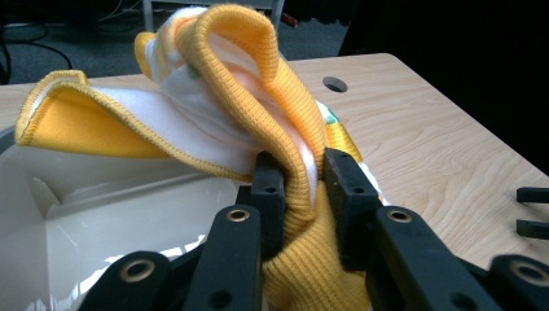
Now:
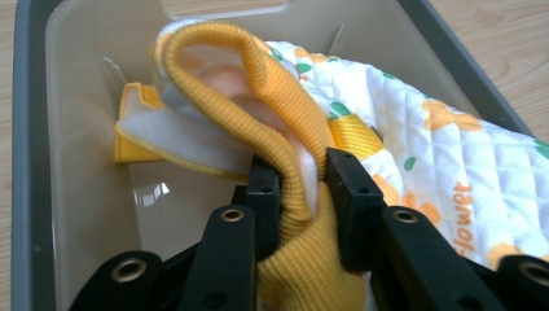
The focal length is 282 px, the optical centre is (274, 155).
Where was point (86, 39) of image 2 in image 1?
[19, 170]
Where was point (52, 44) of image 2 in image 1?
out of view
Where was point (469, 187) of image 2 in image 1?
hidden
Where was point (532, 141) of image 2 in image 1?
hidden
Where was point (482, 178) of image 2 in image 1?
hidden
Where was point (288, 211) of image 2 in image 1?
moved
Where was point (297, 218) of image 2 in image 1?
moved
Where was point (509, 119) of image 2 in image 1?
hidden
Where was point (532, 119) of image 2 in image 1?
hidden
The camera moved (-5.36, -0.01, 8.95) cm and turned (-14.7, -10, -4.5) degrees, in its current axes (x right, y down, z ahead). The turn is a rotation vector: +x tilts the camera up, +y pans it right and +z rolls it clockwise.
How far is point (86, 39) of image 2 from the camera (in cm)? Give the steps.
In image 1: (19, 170)
Lens distortion: small
With the camera's turn undone = (19, 170) rotated by (14.7, 10, 4.5) degrees = (94, 83)
Shift in y = 83 − 39 = 44 px
Pixels from centre = 83 − 155 = -72 px
Depth = (focal length × move down − pixels from centre × move ahead) ÷ shift = (282 × (-0.01) − (-72) × 8.95) ÷ 44 = (-2.82 − (-644.4)) ÷ 44 = 641.58 ÷ 44 = 14.6 cm
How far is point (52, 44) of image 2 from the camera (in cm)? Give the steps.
In image 1: out of view, so can't triangulate
Estimated depth ≈ 11.6 cm
